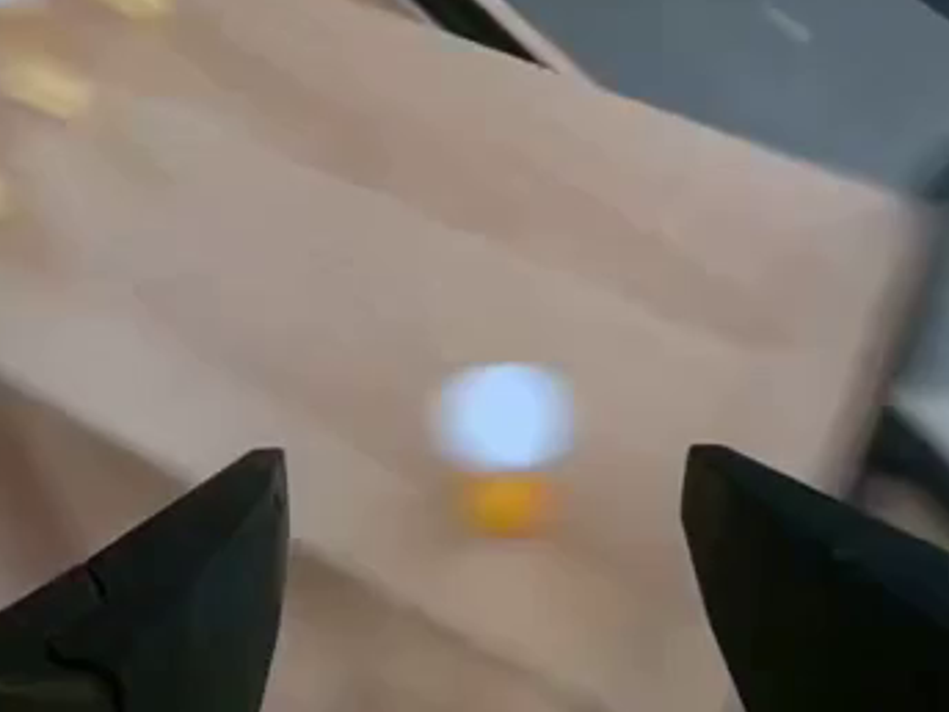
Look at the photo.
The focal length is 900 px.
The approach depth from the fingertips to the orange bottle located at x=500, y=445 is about 83 mm.
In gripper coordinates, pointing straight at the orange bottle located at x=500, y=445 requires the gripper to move down.
